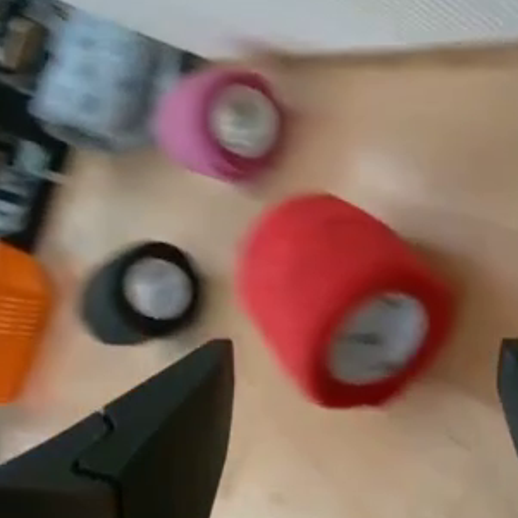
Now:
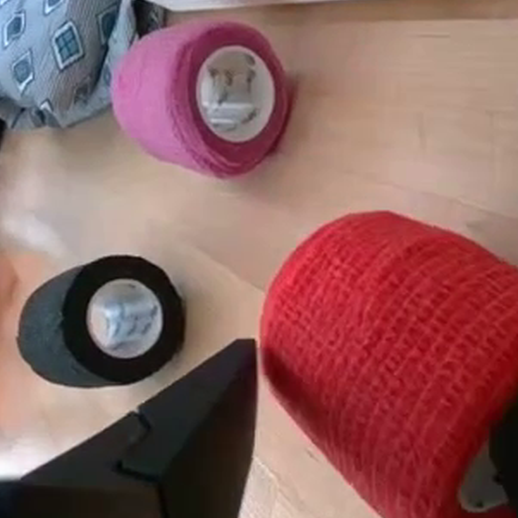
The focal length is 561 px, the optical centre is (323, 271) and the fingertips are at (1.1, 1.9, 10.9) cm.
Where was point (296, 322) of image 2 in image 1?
[254, 268]
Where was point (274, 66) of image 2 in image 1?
[276, 101]
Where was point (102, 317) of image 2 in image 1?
[142, 286]
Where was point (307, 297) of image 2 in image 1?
[262, 252]
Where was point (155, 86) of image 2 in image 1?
[186, 115]
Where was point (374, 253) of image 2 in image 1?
[304, 223]
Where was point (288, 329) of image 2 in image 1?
[249, 273]
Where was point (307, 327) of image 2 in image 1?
[260, 271]
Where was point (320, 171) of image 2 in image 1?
[303, 176]
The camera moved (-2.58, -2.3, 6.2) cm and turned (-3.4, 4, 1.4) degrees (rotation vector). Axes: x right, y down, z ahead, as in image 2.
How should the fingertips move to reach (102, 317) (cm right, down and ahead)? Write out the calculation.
Same point in image 1: (142, 286)
Lens distortion: small
With the camera's turn undone = (142, 286) rotated by (3.4, -4, -1.4) degrees = (98, 258)
Shift in y = 258 - 317 = -59 px
Pixels from centre = 258 - 271 = -13 px
Depth = (focal length · move down - pixels from centre · move ahead) / shift = (561 · (-2.3) - (-13) · 6.2) / (-59) = (-1290.3 - (-80.6)) / (-59) = -1209.7 / (-59) = 20.5 cm
Right of the camera = (x - centre x) · depth / focal length = (102 - 323) · 20.5 / 561 = -8.1 cm
Down from the camera = (y - centre y) · depth / focal length = (317 - 271) · 20.5 / 561 = 1.7 cm
Offset = (right, down, depth) - fingertips = (-8.1, 1.7, 20.5) - (1.1, 1.9, 10.9) = (-9.2, -0.2, 9.6) cm
Between the fingers? no
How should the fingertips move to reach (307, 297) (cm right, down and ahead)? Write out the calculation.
Same point in image 1: (262, 252)
Lens distortion: small
With the camera's turn undone = (262, 252) rotated by (3.4, -4, -1.4) degrees = (221, 220)
Shift in x = 221 - 307 = -86 px
Pixels from centre = 221 - 323 = -102 px
Depth = (focal length · move right - pixels from centre · move ahead) / shift = (561 · (-2.58) - (-102) · 6.2) / (-86) = (-1447.38 - (-632.4)) / (-86) = -814.98 / (-86) = 9.5 cm
Right of the camera = (x - centre x) · depth / focal length = (307 - 323) · 9.5 / 561 = -0.3 cm
Down from the camera = (y - centre y) · depth / focal length = (297 - 271) · 9.5 / 561 = 0.4 cm
Offset = (right, down, depth) - fingertips = (-0.3, 0.4, 9.5) - (1.1, 1.9, 10.9) = (-1.4, -1.5, -1.4) cm
Between the fingers? no
